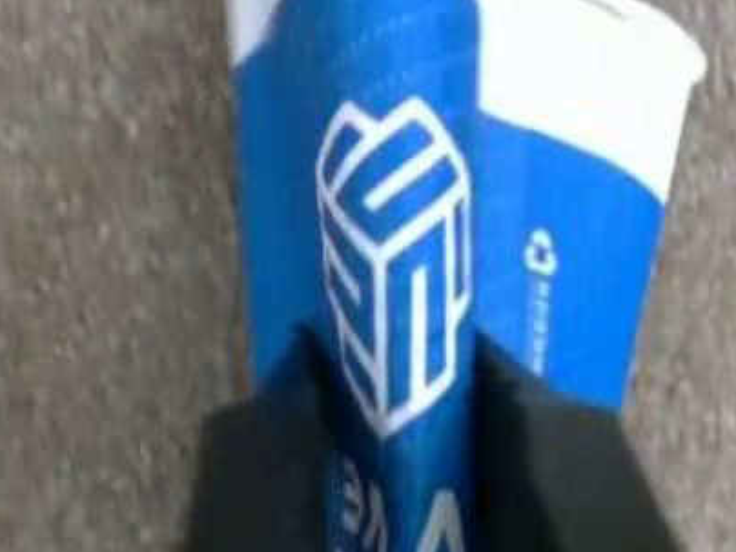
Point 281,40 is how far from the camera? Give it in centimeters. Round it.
It's roughly 12 cm from the lens.
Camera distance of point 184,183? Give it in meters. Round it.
0.15 m.
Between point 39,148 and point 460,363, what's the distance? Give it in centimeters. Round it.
Around 7 cm, point to point.
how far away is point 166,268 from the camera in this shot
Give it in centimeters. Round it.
Somewhere near 15 cm.
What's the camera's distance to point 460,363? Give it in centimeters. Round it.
Somewhere near 11 cm.
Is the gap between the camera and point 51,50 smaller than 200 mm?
yes
